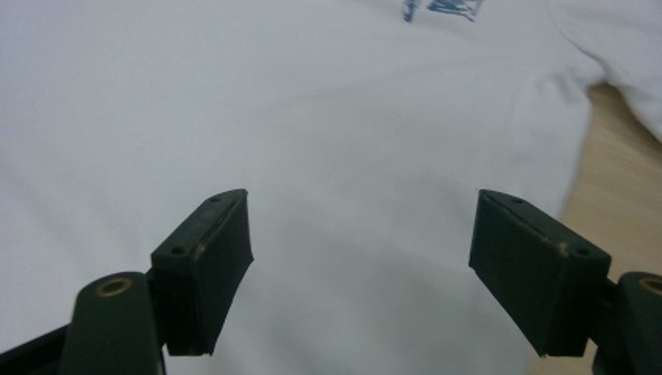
farther from lens, the spot at (414, 358) or the spot at (500, 30) - The spot at (500, 30)
the spot at (565, 102)/the spot at (294, 341) closer to camera - The spot at (294, 341)
lens-to-white cloth near (313, 102) distance - 18 centimetres
farther from viewpoint the spot at (403, 289) vs the spot at (458, 66) - The spot at (458, 66)
sensor-to-spot at (47, 260) distance - 14 centimetres
Euclidean the spot at (500, 30)–the white cloth near (313, 102) - 12 centimetres
measured distance the spot at (47, 260) to the spot at (414, 358) - 16 centimetres
